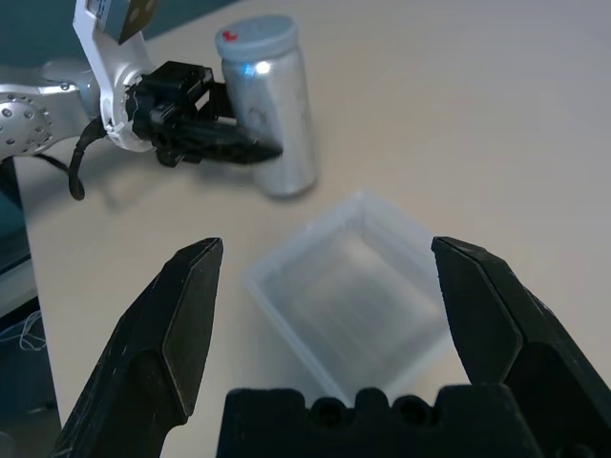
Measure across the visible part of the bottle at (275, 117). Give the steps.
Physical size ≈ 13.1 cm
Endpoints: (252, 18), (293, 194)
Size in the image = √((293 − 252)² + (194 − 18)²) = 181 px
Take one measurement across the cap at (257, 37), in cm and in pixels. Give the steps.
Physical size ≈ 5.1 cm
Endpoints: (217, 45), (297, 31)
Size in the image = √((297 − 217)² + (45 − 31)²) = 81 px
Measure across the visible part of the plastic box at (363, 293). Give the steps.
Physical size ≈ 11.0 cm
Endpoints: (309, 223), (421, 369)
Size in the image = √((421 − 309)² + (369 − 223)²) = 184 px
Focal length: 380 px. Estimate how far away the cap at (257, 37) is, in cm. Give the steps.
Depth = focal length × physical size / size in the image = 380 × 5.1 / 81 = 23.9 cm
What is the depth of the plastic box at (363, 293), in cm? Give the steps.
Depth = focal length × physical size / size in the image = 380 × 11.0 / 184 = 22.7 cm
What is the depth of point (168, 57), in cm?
59.3
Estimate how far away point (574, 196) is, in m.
0.266
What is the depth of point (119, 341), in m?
0.077
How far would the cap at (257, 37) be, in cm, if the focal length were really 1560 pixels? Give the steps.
Depth = focal length × physical size / size in the image = 1560 × 5.1 / 81 = 98.2 cm
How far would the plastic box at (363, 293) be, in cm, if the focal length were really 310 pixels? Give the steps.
Depth = focal length × physical size / size in the image = 310 × 11.0 / 184 = 18.5 cm
